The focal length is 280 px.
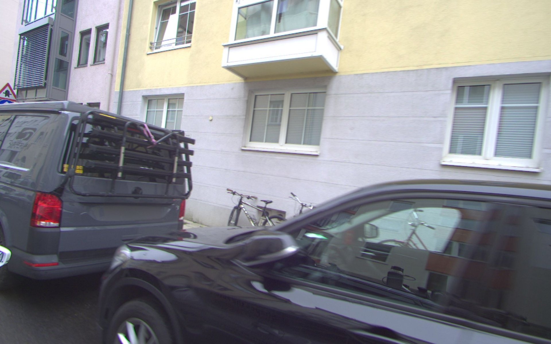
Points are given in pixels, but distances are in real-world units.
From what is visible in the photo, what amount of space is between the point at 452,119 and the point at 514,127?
78 cm

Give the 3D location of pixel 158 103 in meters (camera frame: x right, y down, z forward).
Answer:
(-3.49, -2.16, 8.35)

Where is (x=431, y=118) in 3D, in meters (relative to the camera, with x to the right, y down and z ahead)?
(2.43, -0.93, 4.46)

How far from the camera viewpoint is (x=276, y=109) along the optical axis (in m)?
6.12

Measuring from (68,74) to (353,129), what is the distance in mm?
11435

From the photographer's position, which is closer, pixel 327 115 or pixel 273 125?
pixel 327 115

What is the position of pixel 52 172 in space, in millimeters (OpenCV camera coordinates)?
(-2094, -69, 2648)

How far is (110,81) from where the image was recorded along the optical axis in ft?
30.6

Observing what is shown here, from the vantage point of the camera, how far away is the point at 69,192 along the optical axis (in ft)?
8.95

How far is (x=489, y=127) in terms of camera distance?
4.21 m

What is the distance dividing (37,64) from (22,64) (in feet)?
6.44

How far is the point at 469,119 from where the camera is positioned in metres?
4.35

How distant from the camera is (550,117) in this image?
3747 mm

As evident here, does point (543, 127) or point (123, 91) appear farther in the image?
point (123, 91)

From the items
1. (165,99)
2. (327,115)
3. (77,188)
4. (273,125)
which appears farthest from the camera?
(165,99)

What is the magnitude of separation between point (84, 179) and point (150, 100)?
655cm

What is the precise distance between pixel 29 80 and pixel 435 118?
46.3 ft

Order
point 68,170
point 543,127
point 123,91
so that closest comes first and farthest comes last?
point 68,170 → point 543,127 → point 123,91

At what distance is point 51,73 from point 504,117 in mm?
13522

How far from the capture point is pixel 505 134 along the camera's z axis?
4.10 meters

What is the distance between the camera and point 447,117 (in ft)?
14.3

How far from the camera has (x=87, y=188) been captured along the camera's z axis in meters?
2.81

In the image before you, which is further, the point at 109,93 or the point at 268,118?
the point at 109,93
